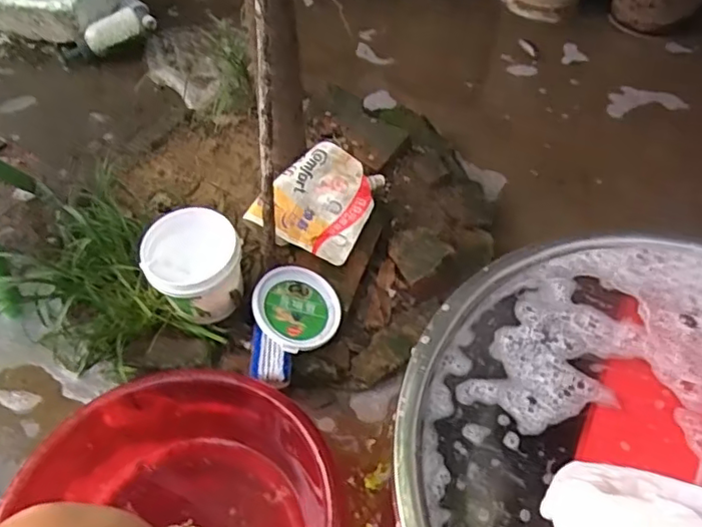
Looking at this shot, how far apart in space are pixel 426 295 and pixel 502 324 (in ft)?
0.64

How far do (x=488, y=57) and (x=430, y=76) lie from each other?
176 millimetres

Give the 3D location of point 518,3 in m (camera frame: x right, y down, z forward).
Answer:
(0.404, -0.627, 1.461)

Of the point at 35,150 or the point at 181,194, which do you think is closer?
the point at 181,194

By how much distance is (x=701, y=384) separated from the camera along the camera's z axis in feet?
2.21

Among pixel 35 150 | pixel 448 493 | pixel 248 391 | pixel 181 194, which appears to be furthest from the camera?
pixel 35 150

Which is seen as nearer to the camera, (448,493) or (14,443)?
(448,493)

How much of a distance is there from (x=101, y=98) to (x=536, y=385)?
3.913 feet

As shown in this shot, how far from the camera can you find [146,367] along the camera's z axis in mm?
822

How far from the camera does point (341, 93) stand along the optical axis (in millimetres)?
1123

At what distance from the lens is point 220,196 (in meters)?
1.01

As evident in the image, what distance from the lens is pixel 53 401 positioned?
859 mm

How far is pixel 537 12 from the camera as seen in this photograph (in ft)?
4.72

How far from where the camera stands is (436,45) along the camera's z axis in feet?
4.72

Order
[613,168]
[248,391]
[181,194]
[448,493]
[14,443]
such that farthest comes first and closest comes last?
1. [613,168]
2. [181,194]
3. [14,443]
4. [248,391]
5. [448,493]

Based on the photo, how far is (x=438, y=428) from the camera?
640 millimetres

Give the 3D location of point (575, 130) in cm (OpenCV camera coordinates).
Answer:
(44.5, -26.3, 120.0)

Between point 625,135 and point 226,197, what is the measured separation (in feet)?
2.59

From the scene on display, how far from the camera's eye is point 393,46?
1.40 metres

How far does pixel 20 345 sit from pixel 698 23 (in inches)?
62.02

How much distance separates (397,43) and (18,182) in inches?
33.79

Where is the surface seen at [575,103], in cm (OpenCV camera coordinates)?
(45.3, -32.3, 122.3)
